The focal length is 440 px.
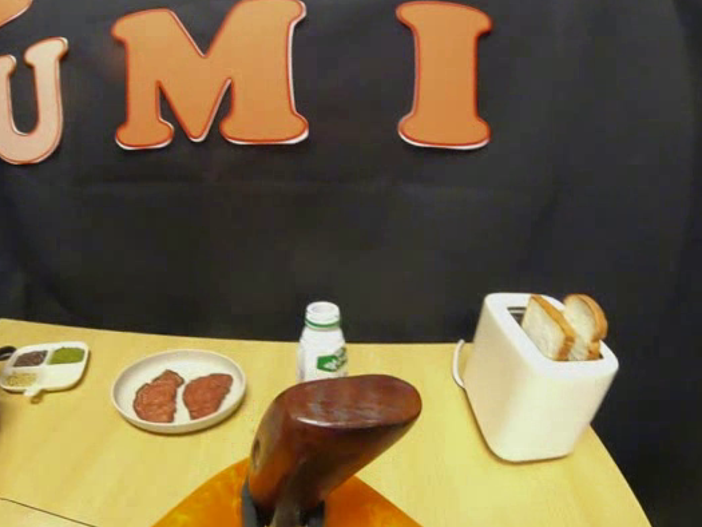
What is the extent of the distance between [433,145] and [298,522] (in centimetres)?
68.9

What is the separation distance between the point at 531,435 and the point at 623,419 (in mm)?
631

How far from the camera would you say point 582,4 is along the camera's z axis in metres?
0.579

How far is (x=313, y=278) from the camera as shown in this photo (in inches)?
30.97

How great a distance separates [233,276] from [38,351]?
430 millimetres

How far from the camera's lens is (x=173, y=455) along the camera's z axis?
17.75 inches

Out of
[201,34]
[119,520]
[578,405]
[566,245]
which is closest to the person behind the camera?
[119,520]

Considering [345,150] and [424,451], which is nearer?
[424,451]

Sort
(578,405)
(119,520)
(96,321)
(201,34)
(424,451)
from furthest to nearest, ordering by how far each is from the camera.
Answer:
(96,321), (201,34), (424,451), (578,405), (119,520)

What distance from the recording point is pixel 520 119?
0.669 metres

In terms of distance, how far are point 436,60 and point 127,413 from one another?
2.587 feet

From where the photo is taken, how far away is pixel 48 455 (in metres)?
0.401

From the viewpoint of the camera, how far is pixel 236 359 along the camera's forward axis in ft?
2.312

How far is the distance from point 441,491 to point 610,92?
78.9 centimetres

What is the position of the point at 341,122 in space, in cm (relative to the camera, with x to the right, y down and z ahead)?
(-0.9, -26.7, 68.2)

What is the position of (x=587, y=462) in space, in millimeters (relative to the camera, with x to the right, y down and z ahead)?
(320, 282, 434)

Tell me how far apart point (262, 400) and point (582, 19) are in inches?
37.33

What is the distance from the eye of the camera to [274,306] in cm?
81.0

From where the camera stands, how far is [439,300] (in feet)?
2.599

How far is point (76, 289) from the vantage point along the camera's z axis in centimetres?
81.5

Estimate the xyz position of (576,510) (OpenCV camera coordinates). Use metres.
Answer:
(0.273, 0.307, 0.355)

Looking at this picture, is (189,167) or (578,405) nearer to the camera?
(578,405)
